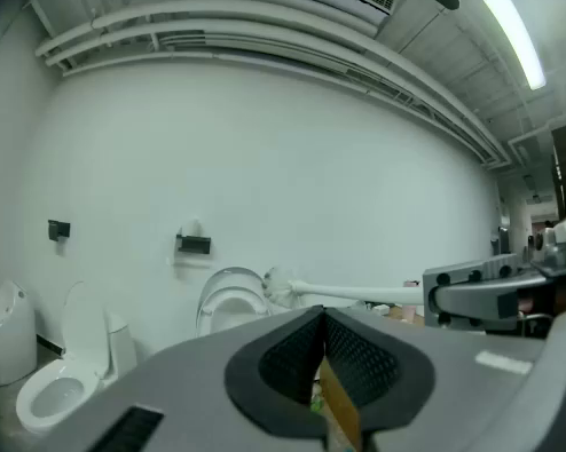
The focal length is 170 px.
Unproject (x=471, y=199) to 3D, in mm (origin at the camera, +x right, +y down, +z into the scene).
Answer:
(2418, -339, 1434)

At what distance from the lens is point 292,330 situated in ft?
0.257

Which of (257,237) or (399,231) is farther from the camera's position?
(399,231)

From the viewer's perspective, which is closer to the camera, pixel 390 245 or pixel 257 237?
pixel 257 237

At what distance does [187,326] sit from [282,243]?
0.797 m

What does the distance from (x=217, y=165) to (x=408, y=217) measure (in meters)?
1.534

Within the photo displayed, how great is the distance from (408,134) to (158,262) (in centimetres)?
233.8

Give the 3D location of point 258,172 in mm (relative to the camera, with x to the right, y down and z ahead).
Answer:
(-165, -346, 1101)

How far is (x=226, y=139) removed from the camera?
1.092 metres

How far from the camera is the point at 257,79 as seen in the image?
3.799ft

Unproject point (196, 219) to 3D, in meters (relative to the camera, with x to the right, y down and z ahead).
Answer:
(-0.504, -0.038, 0.987)

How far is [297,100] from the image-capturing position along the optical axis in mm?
1187

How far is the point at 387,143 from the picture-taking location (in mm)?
1272

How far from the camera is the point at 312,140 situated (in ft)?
3.845

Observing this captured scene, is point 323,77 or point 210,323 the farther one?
point 323,77

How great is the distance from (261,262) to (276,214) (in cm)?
31.1

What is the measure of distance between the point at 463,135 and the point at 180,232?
3032 millimetres

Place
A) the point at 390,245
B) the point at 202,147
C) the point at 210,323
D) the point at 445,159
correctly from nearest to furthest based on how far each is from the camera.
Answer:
the point at 210,323 → the point at 202,147 → the point at 390,245 → the point at 445,159

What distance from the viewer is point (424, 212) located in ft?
4.174

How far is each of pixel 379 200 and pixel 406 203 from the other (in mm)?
302

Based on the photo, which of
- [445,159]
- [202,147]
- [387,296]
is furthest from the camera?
[445,159]

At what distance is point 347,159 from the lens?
3.931 ft

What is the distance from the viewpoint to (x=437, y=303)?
104 mm
